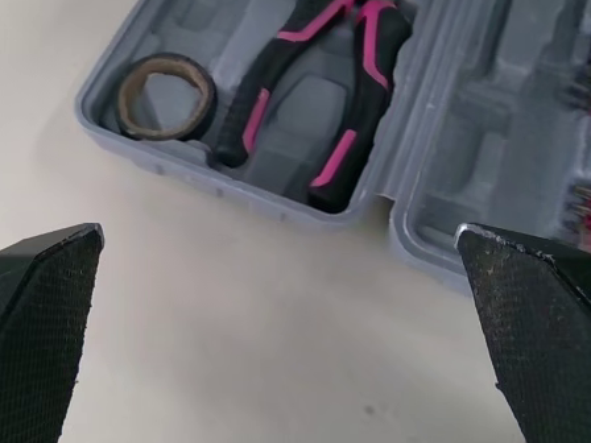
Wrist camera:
**What depth does the camera see the black tape roll @ (169, 63) at in centimetres? Roughly is fine.**
~22 centimetres

**narrower than 2.8 centimetres, the black tape roll @ (169, 63)? (yes/no)**
no

